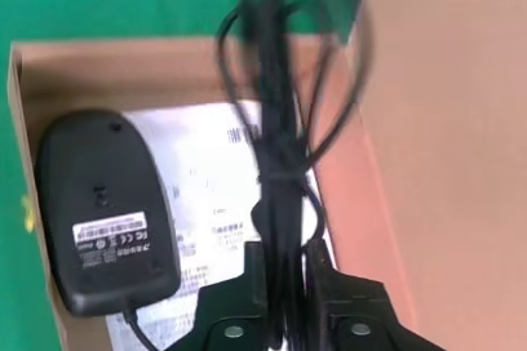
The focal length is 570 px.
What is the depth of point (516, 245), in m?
0.328
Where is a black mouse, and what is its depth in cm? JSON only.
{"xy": [105, 213], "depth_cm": 26.5}
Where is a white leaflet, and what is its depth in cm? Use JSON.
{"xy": [218, 182], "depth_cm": 33.3}
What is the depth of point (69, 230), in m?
0.256
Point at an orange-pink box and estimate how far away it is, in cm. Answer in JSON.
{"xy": [127, 56], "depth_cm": 27.6}
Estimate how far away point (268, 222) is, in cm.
14.1
